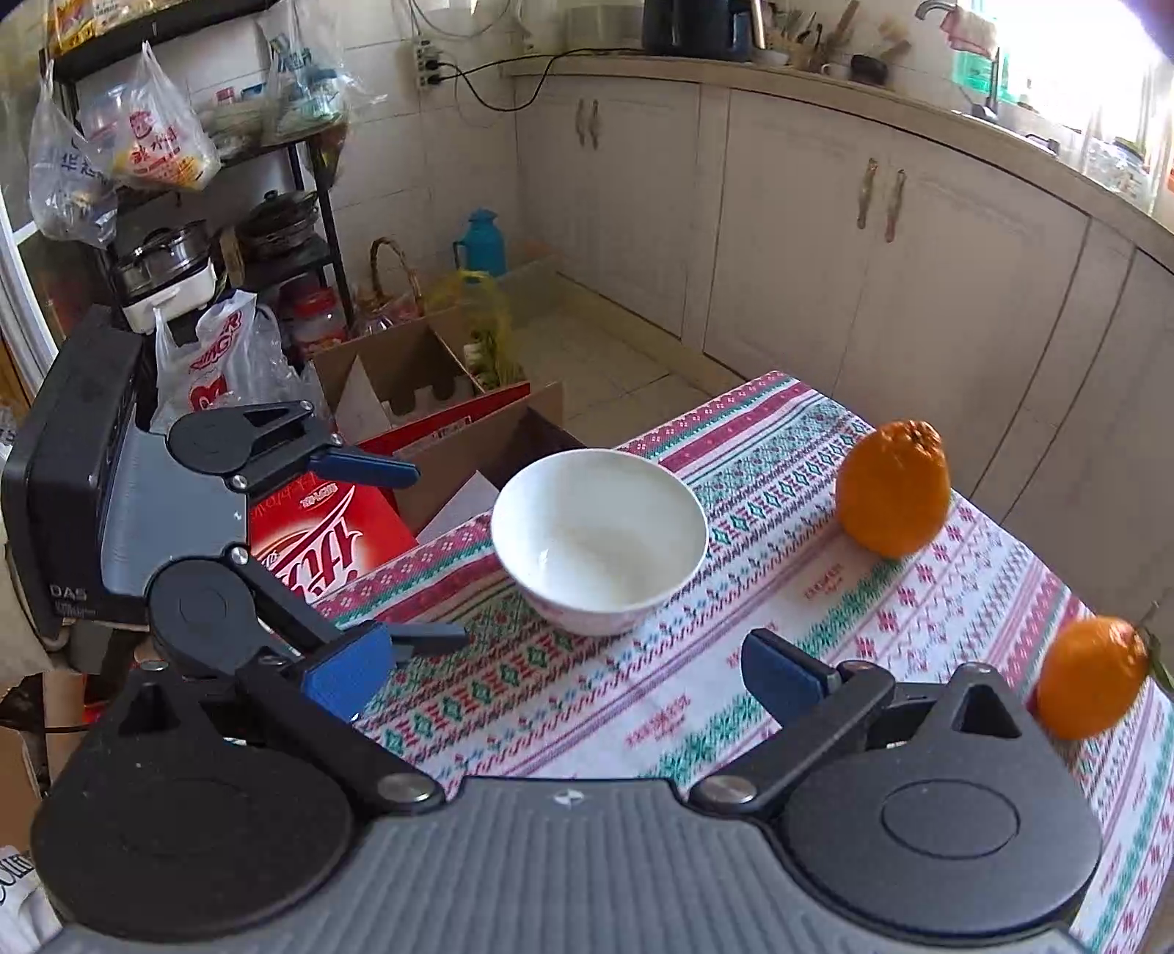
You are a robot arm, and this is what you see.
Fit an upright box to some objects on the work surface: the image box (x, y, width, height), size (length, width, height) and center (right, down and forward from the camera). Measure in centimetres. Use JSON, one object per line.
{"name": "white bowl", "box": [491, 449, 217, 187], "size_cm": [11.1, 10.6, 5.7], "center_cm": [0.4, 4.2, 29.9]}

